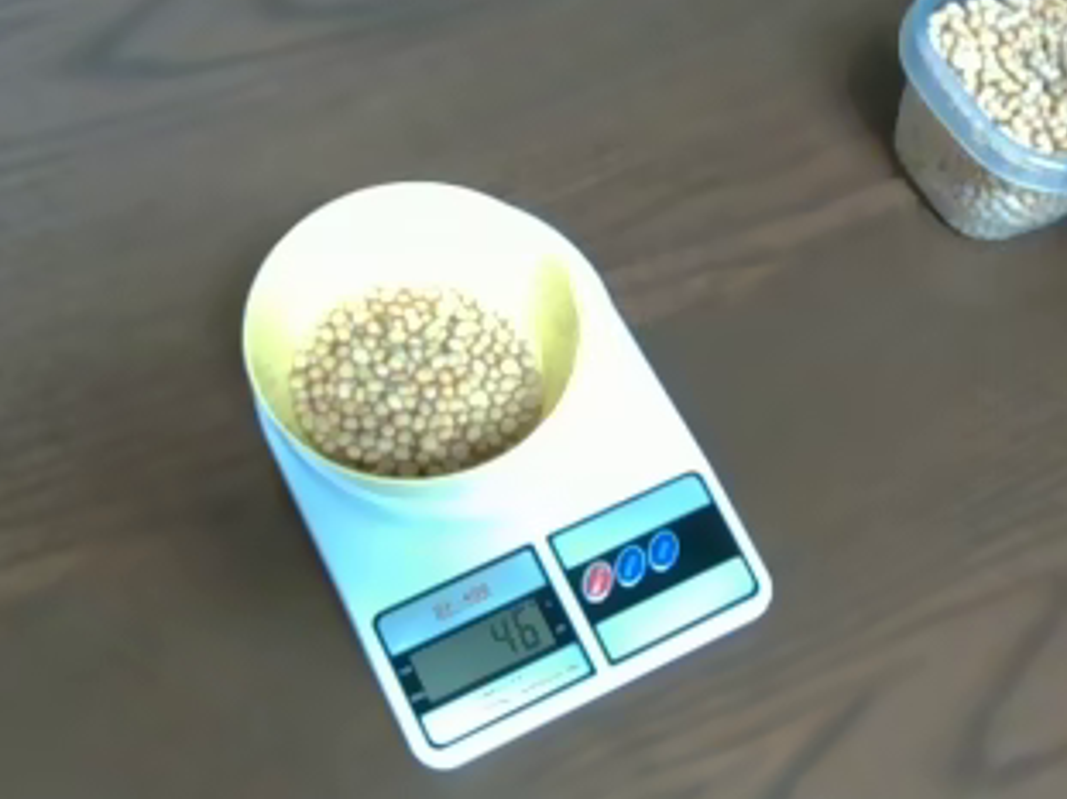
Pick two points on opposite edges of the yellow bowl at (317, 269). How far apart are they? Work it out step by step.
Real size ≈ 11.7 cm
Edges: (256, 281), (563, 391)
Apparent size = √((563 − 256)² + (391 − 281)²) = 326 px
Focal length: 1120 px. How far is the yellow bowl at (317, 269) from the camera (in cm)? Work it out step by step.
Distance from the camera = focal length × real size / apparent size = 1120 × 11.7 / 326 = 40.2 cm
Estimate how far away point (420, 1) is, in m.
0.547
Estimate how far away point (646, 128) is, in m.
0.526
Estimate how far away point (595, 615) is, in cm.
42.2
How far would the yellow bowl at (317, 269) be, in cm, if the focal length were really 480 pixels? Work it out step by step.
Distance from the camera = focal length × real size / apparent size = 480 × 11.7 / 326 = 17.2 cm
